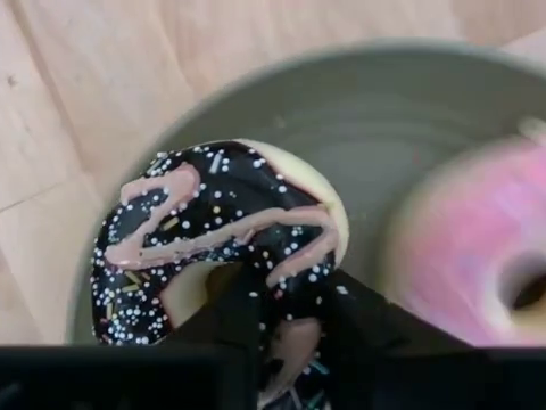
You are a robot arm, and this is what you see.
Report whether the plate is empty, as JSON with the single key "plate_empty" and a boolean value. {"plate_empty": false}
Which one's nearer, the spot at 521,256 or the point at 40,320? The spot at 521,256.
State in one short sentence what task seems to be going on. A gripper seems to be picking up or placing a donut on a plate.
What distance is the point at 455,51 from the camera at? Around 13.3 cm.
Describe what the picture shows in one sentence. A dark gripper is at a chocolate-iced donut with pink drizzle and sprinkles, on a grey-green plate with a blurry pink-iced donut to the right, all on a light wooden surface.
